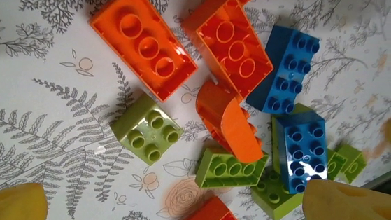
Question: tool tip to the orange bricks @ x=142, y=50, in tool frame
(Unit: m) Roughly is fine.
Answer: left by 0.02, up by 0.03, forward by 0.08

